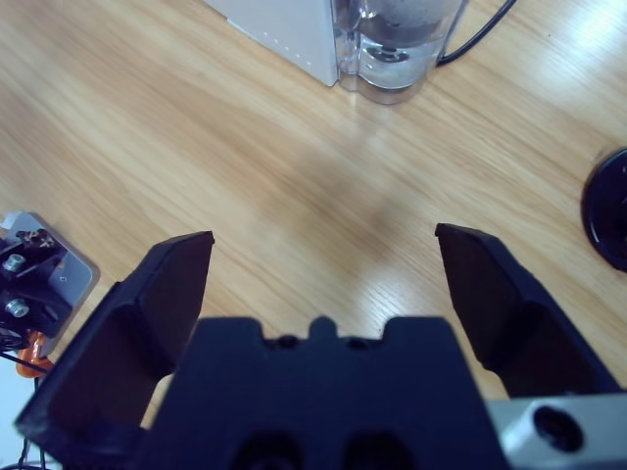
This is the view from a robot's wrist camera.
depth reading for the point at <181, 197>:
11.0 in
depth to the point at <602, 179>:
9.1 in
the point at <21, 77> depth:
11.9 in
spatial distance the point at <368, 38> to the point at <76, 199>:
12.1 in
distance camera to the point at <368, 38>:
7.5 in
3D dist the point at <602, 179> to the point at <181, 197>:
14.5 in
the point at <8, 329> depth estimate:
9.9 in
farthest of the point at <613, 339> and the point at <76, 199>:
the point at <76, 199>
